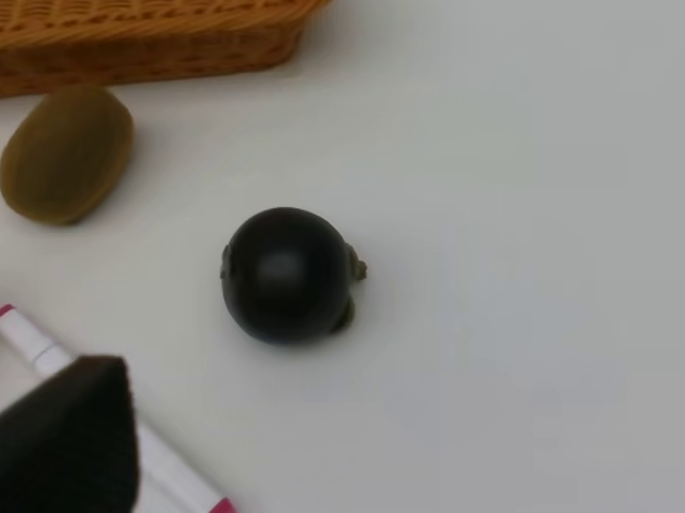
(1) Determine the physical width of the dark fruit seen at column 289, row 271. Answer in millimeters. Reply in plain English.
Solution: The width across the dark fruit seen at column 289, row 271 works out to 70 millimetres.
